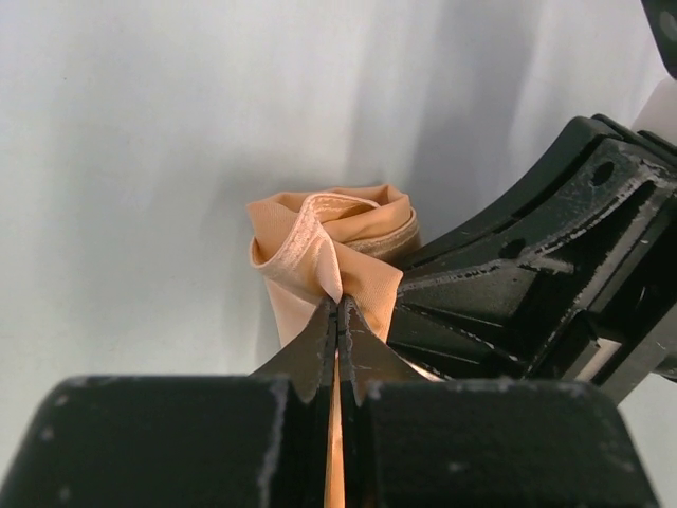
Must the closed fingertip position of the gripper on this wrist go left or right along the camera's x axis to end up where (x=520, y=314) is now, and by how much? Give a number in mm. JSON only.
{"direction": "right", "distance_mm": 65}

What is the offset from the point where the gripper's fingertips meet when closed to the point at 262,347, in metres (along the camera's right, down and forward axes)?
(-0.028, 0.019, 0.022)

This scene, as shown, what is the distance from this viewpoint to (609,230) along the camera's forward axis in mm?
114

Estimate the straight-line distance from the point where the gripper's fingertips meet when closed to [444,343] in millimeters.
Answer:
44

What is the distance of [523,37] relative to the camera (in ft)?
0.681

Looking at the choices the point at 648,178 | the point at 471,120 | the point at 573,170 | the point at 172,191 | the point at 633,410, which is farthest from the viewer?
the point at 633,410

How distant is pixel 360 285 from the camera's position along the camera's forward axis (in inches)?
5.40

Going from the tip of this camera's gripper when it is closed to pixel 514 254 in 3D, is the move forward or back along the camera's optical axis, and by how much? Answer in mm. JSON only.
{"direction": "back", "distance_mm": 21}

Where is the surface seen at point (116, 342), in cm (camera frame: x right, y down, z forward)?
(-7.8, 3.0, 14.8)

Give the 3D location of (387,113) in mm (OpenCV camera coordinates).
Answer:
(23, -63, 182)

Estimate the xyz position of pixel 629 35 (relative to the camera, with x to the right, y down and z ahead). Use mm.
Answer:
(171, -129, 239)

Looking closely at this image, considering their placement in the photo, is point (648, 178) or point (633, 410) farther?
point (633, 410)

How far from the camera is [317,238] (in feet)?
0.440

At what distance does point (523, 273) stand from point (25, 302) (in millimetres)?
161

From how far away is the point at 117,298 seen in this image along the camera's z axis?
0.147 m

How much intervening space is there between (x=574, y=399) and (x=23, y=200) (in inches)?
6.09

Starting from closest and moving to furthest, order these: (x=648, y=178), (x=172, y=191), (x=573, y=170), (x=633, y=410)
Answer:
(x=648, y=178) → (x=573, y=170) → (x=172, y=191) → (x=633, y=410)

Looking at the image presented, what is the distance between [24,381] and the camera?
0.452ft

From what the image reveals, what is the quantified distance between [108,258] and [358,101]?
0.374ft

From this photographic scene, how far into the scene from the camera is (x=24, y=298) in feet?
0.441

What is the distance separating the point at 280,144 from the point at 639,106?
0.748ft

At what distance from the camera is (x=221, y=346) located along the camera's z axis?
16.4 centimetres

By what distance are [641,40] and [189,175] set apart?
0.886 feet

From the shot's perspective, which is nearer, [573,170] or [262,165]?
[573,170]

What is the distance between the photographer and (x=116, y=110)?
13.9 cm

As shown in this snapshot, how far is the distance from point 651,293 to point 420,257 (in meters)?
0.070

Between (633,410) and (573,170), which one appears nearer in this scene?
(573,170)
